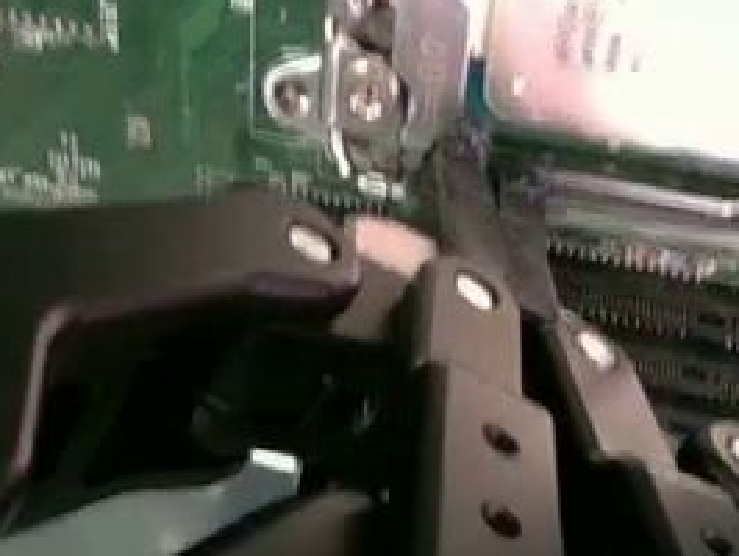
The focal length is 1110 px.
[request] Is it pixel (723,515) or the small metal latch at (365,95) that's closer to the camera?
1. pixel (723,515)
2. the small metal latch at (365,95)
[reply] 1
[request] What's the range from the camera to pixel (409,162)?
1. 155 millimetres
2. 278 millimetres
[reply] 1
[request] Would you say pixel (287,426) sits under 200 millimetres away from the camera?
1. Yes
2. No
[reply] 1
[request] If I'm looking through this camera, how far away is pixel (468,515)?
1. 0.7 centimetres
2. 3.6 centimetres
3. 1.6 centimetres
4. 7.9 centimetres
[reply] 4
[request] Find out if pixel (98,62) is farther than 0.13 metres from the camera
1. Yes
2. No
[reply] 1
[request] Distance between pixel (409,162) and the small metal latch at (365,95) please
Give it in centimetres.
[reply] 1.1 centimetres
